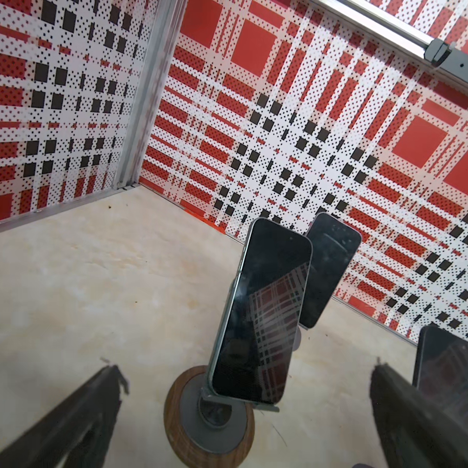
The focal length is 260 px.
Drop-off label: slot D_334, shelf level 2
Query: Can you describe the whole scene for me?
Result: A phone with a dark screen rests on a stand with a round base on a pale, mottled surface, with another phone behind it and a third dark device at the right edge. Perforated panels with a red, white and black plaid pattern rise behind them and meet at a corner. Blurry dark gripper fingers show at the lower left and lower right.
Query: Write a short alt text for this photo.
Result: Dark-screened phones propped up on a pale surface in front of red, white and black plaid panels.
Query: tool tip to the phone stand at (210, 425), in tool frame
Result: Relative to the gripper's fingertips, the phone stand at (210, 425) is positioned 3.1 centimeters left, 17.2 centimeters down and 8.2 centimeters forward.
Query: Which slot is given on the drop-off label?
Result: D_334
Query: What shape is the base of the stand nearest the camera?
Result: Round, like a disc
